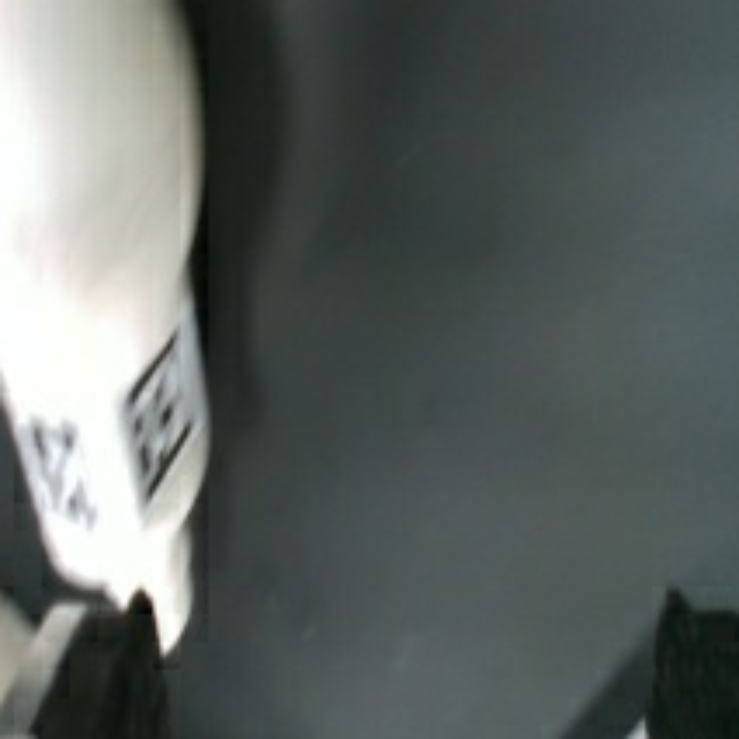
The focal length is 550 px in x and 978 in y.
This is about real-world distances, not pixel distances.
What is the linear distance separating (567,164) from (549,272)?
0.060 ft

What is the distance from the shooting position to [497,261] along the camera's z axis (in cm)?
16.1

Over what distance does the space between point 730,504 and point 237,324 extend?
0.163 meters

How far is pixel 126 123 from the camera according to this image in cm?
11.8

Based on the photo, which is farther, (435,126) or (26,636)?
(26,636)

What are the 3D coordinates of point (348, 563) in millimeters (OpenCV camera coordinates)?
(-7, 38, 193)

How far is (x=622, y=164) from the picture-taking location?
5.94 inches

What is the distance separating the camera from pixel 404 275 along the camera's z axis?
6.43 inches

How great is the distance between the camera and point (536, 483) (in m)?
0.180

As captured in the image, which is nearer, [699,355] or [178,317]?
[178,317]

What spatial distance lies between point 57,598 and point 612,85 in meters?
0.208

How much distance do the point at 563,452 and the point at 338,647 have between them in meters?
0.090

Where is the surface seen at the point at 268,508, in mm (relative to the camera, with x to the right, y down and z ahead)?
(-34, 27, 189)

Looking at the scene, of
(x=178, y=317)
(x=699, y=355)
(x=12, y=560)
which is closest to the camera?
(x=178, y=317)

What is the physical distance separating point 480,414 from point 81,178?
0.382 feet

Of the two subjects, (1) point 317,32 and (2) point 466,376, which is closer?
(1) point 317,32

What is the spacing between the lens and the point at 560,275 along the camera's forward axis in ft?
0.527

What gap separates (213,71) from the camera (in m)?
0.151

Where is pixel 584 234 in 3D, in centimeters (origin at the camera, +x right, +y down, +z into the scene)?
(6.2, -2.2, 15.7)

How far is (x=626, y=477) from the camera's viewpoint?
178 millimetres

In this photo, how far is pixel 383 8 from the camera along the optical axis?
5.66 inches

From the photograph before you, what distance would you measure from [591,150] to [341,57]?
7.0cm

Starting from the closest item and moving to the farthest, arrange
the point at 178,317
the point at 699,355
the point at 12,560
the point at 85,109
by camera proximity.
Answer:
the point at 85,109 < the point at 178,317 < the point at 699,355 < the point at 12,560
